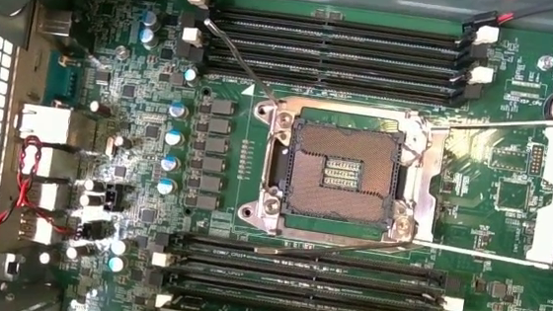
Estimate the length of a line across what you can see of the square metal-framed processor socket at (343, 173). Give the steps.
Actual span ≈ 8.6 cm
Edge pixels: (264, 164), (429, 184)
Span in the image = √((429 - 264)² + (184 - 164)²) = 166 px
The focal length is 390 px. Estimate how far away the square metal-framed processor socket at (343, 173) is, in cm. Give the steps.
Distance = focal length × actual span / span in the image = 390 × 8.6 / 166 = 20.2 cm
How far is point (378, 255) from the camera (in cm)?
20.9
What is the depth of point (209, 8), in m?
0.200
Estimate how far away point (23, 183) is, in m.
0.191
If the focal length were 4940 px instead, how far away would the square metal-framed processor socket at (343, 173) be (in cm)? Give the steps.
Distance = focal length × actual span / span in the image = 4940 × 8.6 / 166 = 255.9 cm
